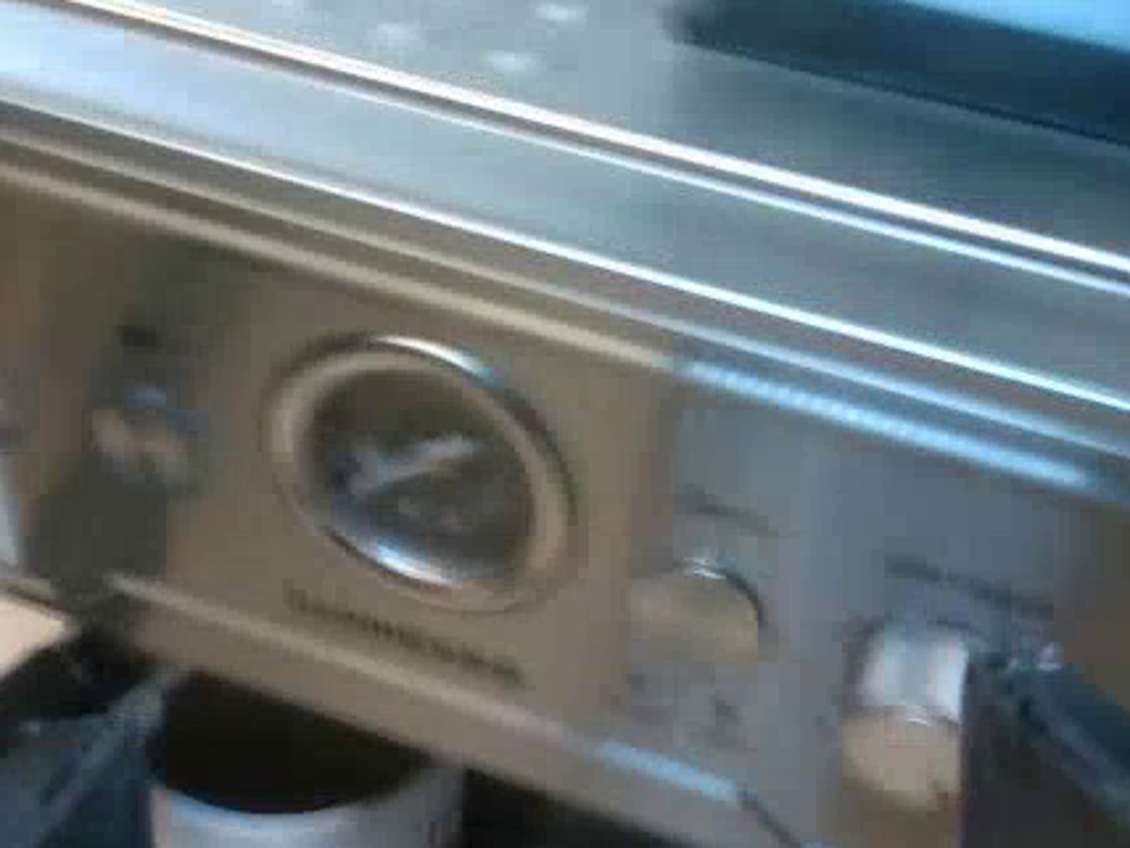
depth of the round button near (x=695, y=608)
Measure in cm.
From where the picture was taken, the round button near (x=695, y=608) is about 22.4 centimetres away.
Hey, how wide's the round button near (x=695, y=608) (cm)?
Width-wise, the round button near (x=695, y=608) comes in at 1.9 centimetres.
Please tell me the depth of the gauge near (x=402, y=447) as seen from the camera. Measure in cm.
The range from the camera to the gauge near (x=402, y=447) is 22.8 centimetres.
Teleop here, how wide is the gauge near (x=402, y=447) so I can set the jaws (cm)?
In reality, the gauge near (x=402, y=447) is 4.6 centimetres wide.
Compute the norm of the vector from the gauge near (x=402, y=447) to the round button near (x=695, y=608). Measure in cm.
Between the gauge near (x=402, y=447) and the round button near (x=695, y=608), the distance is 4.7 centimetres.
